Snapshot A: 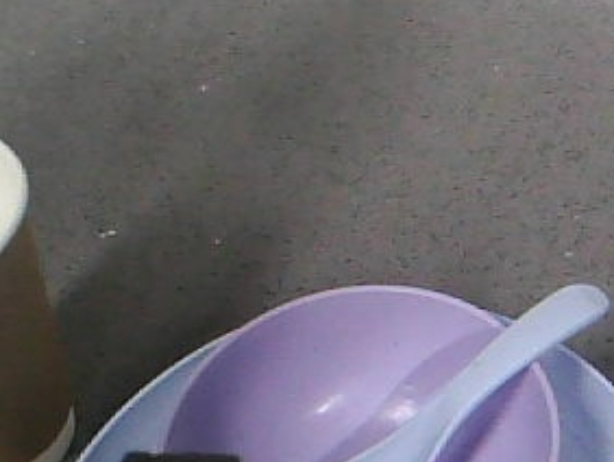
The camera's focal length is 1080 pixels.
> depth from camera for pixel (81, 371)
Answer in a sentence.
From the viewpoint of this photo, pixel (81, 371) is 19.1 in away.
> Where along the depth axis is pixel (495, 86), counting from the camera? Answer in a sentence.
From where the picture was taken, pixel (495, 86) is about 23.0 in away.
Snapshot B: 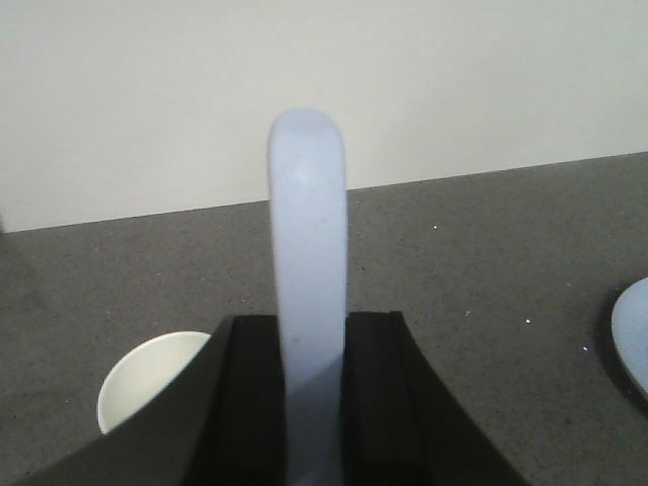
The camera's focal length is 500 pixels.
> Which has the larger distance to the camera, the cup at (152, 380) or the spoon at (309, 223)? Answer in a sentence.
Checking the cup at (152, 380) against the spoon at (309, 223), the farther from the camera turns out to be the cup.
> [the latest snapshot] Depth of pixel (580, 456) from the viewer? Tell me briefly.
The z-distance from the camera to pixel (580, 456) is 15.3 in.
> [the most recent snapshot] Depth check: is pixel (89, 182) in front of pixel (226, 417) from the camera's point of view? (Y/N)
N
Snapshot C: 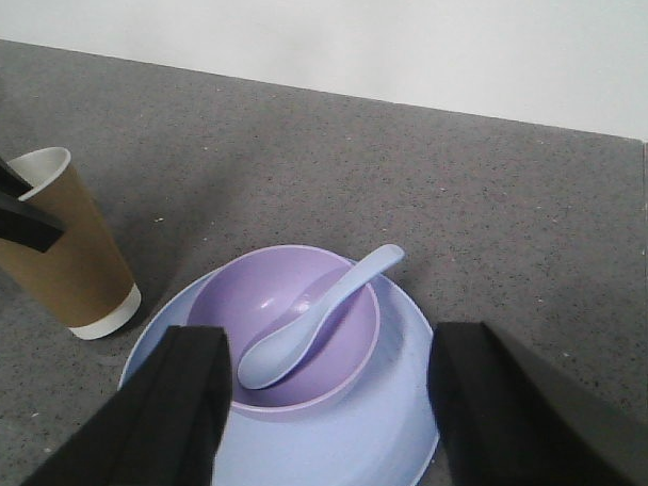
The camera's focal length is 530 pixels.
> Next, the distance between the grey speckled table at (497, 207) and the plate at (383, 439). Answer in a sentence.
The grey speckled table at (497, 207) and the plate at (383, 439) sit about 10.2 in from each other.
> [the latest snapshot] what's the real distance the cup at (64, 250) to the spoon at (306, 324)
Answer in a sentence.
The distance from the cup at (64, 250) to the spoon at (306, 324) is 6.6 in.
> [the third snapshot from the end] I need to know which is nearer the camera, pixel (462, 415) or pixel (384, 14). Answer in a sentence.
Between pixel (462, 415) and pixel (384, 14), the lens is nearest to pixel (462, 415).
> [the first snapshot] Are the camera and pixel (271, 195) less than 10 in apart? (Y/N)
N
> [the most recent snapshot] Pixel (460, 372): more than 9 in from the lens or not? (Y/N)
N
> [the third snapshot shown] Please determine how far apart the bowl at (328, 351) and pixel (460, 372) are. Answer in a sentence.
The distance of the bowl at (328, 351) from pixel (460, 372) is about 12.0 in.
